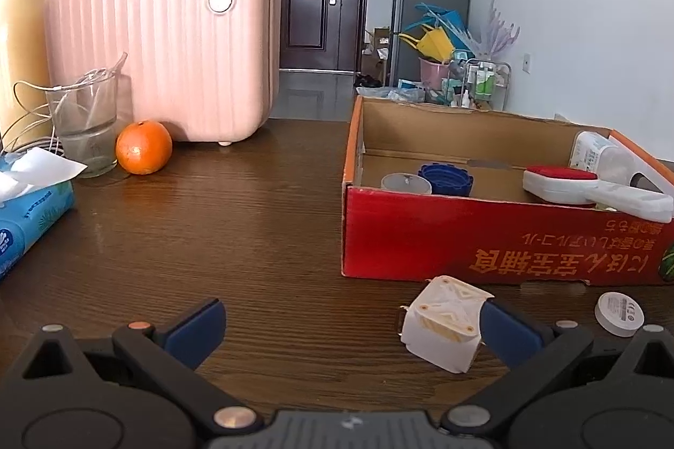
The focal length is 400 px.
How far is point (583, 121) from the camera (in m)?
1.206
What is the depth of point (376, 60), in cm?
394.3
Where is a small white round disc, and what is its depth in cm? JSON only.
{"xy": [619, 313], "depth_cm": 23.0}
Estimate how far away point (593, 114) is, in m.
1.144
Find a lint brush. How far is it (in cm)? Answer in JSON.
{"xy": [596, 188], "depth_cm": 27.1}
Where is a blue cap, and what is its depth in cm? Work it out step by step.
Location: (445, 178)
Endpoints: (422, 177), (473, 181)
Span in the image = sqrt((473 - 422)^2 + (181 - 177)^2) = 51 px
True span ≈ 5.0 cm
Depth = focal length * true span / span in the image = 400 * 5.0 / 51 = 39.2 cm
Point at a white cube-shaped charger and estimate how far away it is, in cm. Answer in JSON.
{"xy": [445, 327], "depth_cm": 19.4}
